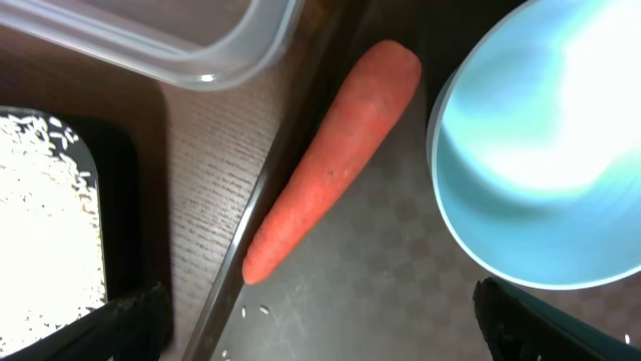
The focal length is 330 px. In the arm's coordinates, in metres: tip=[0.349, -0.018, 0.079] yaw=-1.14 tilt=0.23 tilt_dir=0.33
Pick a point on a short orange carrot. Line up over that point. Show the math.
Short orange carrot: pixel (375, 94)
Going straight down, the gripper lands at: (317, 221)
Offset right in the image ≈ 0.024 m
Offset up in the image ≈ 0.058 m
Image right, in the arm's axes = (cos(yaw), sin(yaw)) = (cos(-1.14), sin(-1.14)) = (0.418, -0.909)
Image up, in the arm's axes = (-sin(yaw), cos(yaw)) = (0.909, 0.418)
Move = offset right × image right + offset up × image up = 0.024 × (0.418, -0.909) + 0.058 × (0.909, 0.418) = (0.063, 0.002) m
Target = tip + move = (0.349, -0.018) + (0.063, 0.002) = (0.412, -0.016) m
Distance to move = √(0.063² + 0.002²) = 0.063 m
Lined up before the move (within 0.02 m)? 0.063 ≥ 0.02, so no
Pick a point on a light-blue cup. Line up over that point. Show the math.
Light-blue cup: pixel (535, 125)
Going straight down, the gripper lands at: (317, 221)
Offset right in the image ≈ 0.111 m
Offset up in the image ≈ 0.046 m
Image right, in the arm's axes = (cos(yaw), sin(yaw)) = (cos(-1.14), sin(-1.14)) = (0.418, -0.909)
Image up, in the arm's axes = (-sin(yaw), cos(yaw)) = (0.909, 0.418)
Move = offset right × image right + offset up × image up = 0.111 × (0.418, -0.909) + 0.046 × (0.909, 0.418) = (0.088, -0.082) m
Target = tip + move = (0.349, -0.018) + (0.088, -0.082) = (0.437, -0.100) m
Distance to move = √(0.088² + (-0.082)²) = 0.120 m
Lined up before the move (within 0.02 m)? 0.120 ≥ 0.02, so no
